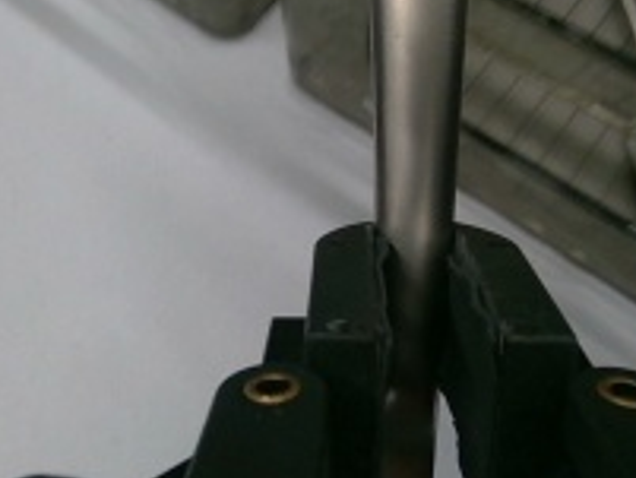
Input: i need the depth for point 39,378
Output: 17.9 centimeters
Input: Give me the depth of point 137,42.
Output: 22.0 centimeters
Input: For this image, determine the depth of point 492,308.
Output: 7.5 centimeters
